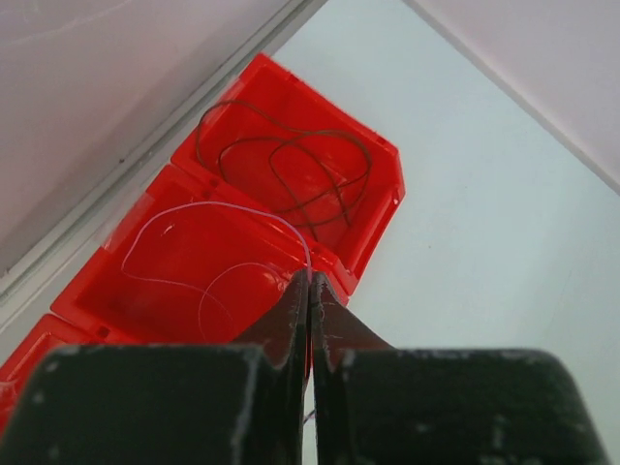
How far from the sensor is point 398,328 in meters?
0.37

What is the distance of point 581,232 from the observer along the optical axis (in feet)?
1.54

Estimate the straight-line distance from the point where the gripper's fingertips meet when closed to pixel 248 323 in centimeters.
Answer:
20.1

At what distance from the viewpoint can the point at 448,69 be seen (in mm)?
462

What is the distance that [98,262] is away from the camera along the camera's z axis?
0.24m

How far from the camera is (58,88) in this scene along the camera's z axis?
23.9 centimetres

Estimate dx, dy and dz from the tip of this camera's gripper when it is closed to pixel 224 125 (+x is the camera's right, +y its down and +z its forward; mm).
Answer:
(-68, -104, 147)

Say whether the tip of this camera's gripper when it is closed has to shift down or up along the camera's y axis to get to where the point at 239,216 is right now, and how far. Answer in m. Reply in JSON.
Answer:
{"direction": "up", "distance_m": 0.031}

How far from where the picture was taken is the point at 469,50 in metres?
0.49

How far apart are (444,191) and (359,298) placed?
16.0 cm

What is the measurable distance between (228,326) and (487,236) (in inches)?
11.77

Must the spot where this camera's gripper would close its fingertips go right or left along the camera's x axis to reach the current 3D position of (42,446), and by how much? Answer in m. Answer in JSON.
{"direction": "left", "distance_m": 0.020}

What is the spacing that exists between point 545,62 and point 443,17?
5.41 inches

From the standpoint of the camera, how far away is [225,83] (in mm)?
423

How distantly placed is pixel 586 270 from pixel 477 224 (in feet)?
0.53

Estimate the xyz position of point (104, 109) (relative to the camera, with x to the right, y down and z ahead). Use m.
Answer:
(-0.165, -0.099, 0.296)

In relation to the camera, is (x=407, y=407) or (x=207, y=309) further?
(x=207, y=309)

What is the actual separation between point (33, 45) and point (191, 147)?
102 mm

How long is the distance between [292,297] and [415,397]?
8.2cm

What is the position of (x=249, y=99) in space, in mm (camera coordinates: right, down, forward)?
(-52, -110, 305)

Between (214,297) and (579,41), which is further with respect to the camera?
(579,41)

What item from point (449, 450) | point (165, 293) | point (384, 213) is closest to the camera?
point (449, 450)

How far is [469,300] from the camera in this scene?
0.40 metres

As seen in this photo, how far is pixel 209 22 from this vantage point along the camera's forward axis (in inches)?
13.37

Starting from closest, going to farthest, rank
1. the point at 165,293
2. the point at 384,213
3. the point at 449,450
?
the point at 449,450 → the point at 165,293 → the point at 384,213

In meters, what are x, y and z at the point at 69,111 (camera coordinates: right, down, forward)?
(-0.171, -0.087, 0.263)

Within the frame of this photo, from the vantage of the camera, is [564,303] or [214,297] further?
[564,303]
